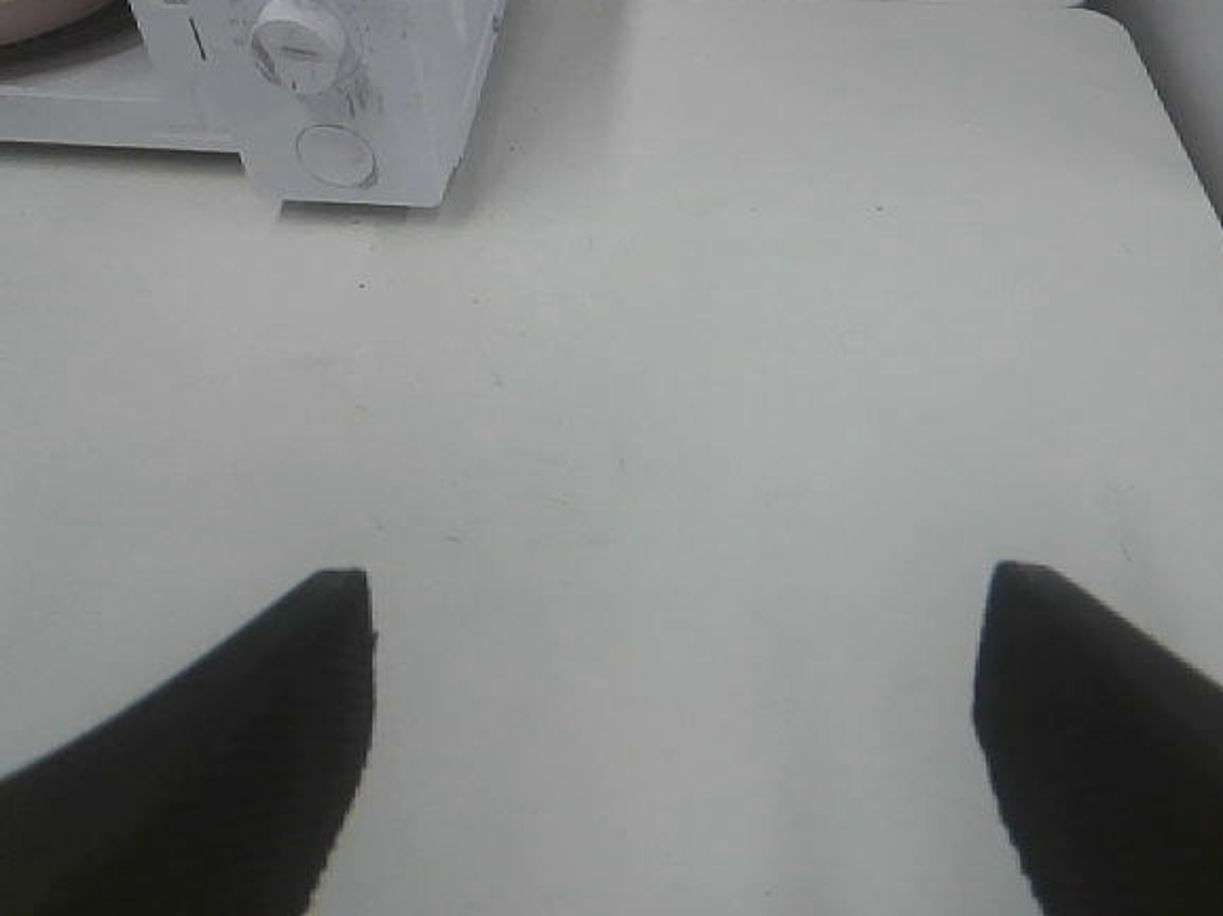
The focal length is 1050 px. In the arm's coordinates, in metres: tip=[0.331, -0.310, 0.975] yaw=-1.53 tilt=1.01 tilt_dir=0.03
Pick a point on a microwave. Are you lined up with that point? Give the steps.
Microwave: pixel (299, 37)
Spot straight below the gripper: below the image
Gap right in the image ≈ -0.143 m
Gap up in the image ≈ 0.323 m
Image right, in the arm's axes = (cos(yaw), sin(yaw)) = (cos(-1.53), sin(-1.53)) = (0.041, -0.999)
Image up, in the arm's axes = (-sin(yaw), cos(yaw)) = (0.999, 0.041)
Move = gap right * image right + gap up * image up = -0.143 * (0.041, -0.999) + 0.323 * (0.999, 0.041) = (0.317, 0.156) m
Goal = tip + move = (0.331, -0.310) + (0.317, 0.156) = (0.648, -0.154) m
Distance to move = sqrt(0.317^2 + 0.156^2) = 0.353 m
Lined up (within 0.02 m)? 0.353 >= 0.02, so no
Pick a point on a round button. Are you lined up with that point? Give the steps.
Round button: pixel (335, 155)
Spot straight below the gripper: below the image
Gap right in the image ≈ -0.147 m
Gap up in the image ≈ 0.333 m
Image right, in the arm's axes = (cos(yaw), sin(yaw)) = (cos(-1.53), sin(-1.53)) = (0.041, -0.999)
Image up, in the arm's axes = (-sin(yaw), cos(yaw)) = (0.999, 0.041)
Move = gap right * image right + gap up * image up = -0.147 * (0.041, -0.999) + 0.333 * (0.999, 0.041) = (0.327, 0.161) m
Goal = tip + move = (0.331, -0.310) + (0.327, 0.161) = (0.658, -0.149) m
Distance to move = sqrt(0.327^2 + 0.161^2) = 0.364 m
Lined up (within 0.02 m)? 0.364 >= 0.02, so no
